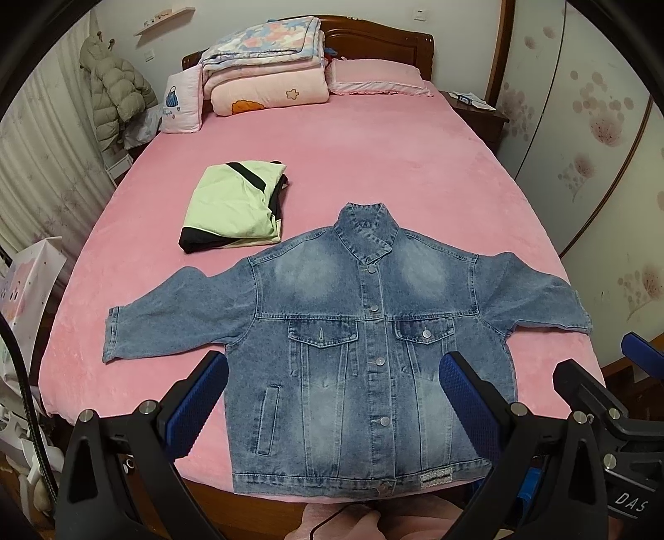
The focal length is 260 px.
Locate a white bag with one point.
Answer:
(24, 287)

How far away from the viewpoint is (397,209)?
2.100ft

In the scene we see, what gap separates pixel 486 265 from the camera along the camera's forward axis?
51.6 centimetres

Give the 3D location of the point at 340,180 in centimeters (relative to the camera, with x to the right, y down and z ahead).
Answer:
(3.2, -29.3, 71.3)

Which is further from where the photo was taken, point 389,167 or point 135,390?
point 389,167

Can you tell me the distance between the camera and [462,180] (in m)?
0.71

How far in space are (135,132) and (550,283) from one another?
2.35m

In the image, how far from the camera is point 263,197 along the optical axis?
1.972 feet

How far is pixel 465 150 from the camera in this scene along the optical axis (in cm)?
81.9

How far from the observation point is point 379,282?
0.52 metres

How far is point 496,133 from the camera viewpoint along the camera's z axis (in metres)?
1.33

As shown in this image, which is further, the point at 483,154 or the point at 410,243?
the point at 483,154

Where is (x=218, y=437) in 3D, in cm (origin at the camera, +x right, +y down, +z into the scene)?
(-19.3, 27.2, 35.5)

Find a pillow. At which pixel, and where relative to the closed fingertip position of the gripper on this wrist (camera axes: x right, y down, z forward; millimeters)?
(378, 79), offset (279, -1188, 982)

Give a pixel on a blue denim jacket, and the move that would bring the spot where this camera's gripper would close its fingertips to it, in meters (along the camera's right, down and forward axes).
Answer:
(365, 349), offset (0.064, 0.087, 0.310)

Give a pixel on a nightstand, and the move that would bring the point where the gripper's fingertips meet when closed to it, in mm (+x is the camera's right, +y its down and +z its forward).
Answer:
(477,112), offset (967, -1138, 1070)

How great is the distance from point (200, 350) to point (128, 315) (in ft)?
0.82

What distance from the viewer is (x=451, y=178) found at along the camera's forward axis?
71.4cm

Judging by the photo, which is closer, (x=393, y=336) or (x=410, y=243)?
(x=393, y=336)

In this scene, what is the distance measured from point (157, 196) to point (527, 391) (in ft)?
3.99

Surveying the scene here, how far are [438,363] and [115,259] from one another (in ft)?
3.03

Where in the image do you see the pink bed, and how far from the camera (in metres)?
(373, 158), 0.777 metres
